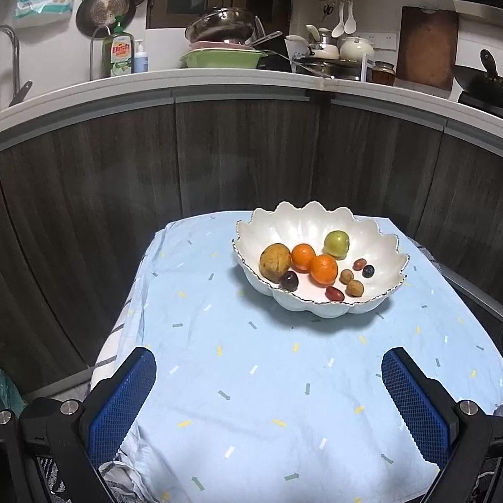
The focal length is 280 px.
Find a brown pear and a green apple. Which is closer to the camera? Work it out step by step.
Brown pear: at (274, 262), depth ≈ 42.7 cm
Green apple: at (337, 244), depth ≈ 47.4 cm
Depths: 42.7 < 47.4
Closer: brown pear
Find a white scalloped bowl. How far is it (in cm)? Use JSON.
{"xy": [389, 253], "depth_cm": 44.8}
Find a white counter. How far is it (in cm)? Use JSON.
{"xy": [227, 78], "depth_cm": 49.4}
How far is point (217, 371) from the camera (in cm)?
30.8
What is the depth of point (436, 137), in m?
0.485
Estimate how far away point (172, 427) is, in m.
0.243
